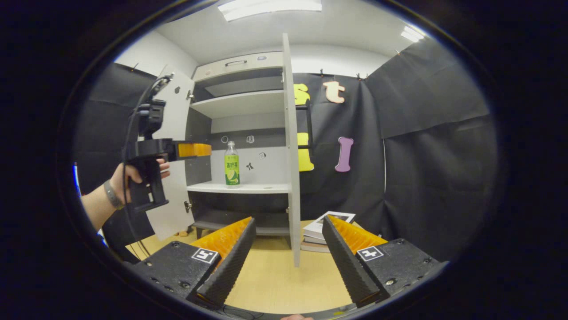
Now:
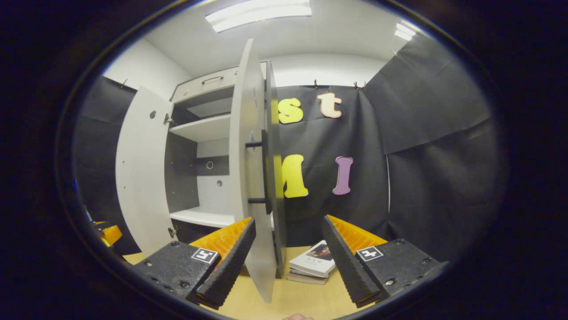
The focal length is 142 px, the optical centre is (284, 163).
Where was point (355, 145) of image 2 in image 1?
[356, 128]
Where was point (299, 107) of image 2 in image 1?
[306, 92]
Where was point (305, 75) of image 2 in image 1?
[312, 64]
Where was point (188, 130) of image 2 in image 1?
[206, 107]
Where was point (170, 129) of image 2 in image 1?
[191, 104]
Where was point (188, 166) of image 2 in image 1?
[204, 140]
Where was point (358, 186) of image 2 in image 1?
[357, 165]
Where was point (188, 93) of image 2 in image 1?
[211, 73]
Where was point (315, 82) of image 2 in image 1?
[321, 70]
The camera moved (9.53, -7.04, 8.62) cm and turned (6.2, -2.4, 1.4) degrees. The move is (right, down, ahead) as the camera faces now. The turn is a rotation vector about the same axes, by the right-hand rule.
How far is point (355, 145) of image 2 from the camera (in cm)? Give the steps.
Match in image 1: (356, 128)
Lens distortion: too large to triangulate
Depth by eye ≈ 90.2 cm
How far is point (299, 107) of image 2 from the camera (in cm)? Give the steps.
Match in image 1: (306, 92)
Lens distortion: too large to triangulate
Depth by eye ≈ 98.3 cm
